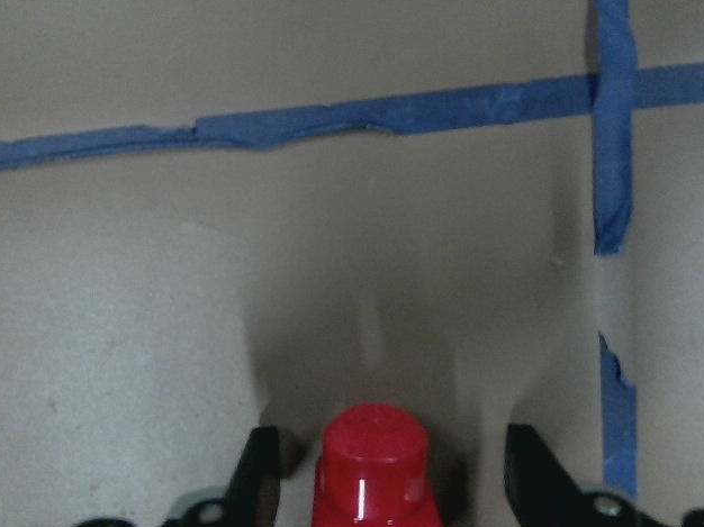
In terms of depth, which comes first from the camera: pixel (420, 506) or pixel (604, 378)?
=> pixel (420, 506)
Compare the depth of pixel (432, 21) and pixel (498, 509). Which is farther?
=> pixel (498, 509)
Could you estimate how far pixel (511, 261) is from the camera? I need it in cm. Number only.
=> 14.3
